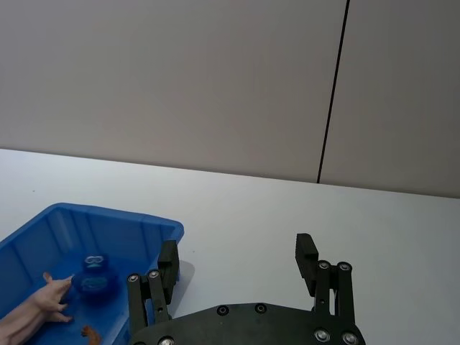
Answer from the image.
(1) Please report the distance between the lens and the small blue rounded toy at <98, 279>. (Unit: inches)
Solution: ~11.9 inches
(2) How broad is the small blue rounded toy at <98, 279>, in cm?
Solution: ~4.6 centimeters
